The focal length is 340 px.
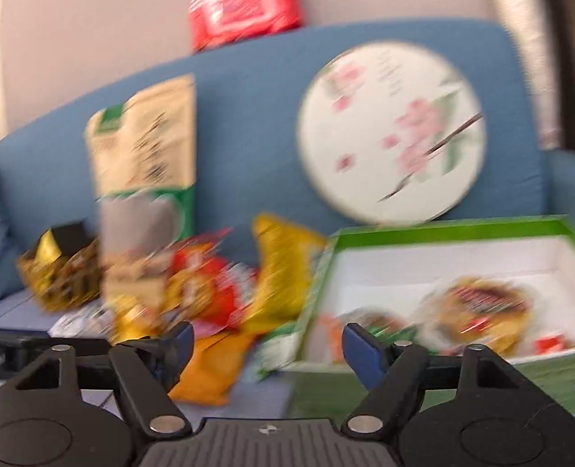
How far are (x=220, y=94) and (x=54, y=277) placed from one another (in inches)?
13.37

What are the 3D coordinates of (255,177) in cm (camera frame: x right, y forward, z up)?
(-3.9, 41.3, 6.9)

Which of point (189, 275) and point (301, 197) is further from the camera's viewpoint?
point (301, 197)

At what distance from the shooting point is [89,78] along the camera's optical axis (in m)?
0.529

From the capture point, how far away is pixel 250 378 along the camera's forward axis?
274mm

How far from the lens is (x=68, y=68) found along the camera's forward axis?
0.531 metres

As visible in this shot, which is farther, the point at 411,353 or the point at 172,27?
the point at 172,27

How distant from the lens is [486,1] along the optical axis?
0.361 metres

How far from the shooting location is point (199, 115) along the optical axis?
42.9cm

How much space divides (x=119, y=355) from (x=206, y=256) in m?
0.271

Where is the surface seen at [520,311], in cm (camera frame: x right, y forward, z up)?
(20.0, 23.2, -6.3)

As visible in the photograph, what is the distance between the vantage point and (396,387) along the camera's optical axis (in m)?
0.069

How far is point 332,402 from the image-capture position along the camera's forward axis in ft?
0.631

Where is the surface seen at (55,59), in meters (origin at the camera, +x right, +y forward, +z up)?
(-0.493, 0.530, 0.385)

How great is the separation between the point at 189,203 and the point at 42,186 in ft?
1.228

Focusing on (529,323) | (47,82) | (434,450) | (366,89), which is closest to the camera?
(434,450)

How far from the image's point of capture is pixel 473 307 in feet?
0.845

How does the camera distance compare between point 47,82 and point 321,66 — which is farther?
point 47,82

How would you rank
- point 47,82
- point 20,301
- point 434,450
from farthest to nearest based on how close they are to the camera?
point 47,82 → point 20,301 → point 434,450

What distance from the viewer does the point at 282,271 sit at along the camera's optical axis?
11.84 inches

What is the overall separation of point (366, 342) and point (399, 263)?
27.1cm

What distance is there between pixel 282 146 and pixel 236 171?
2.59 inches

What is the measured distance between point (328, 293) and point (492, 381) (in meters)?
0.231
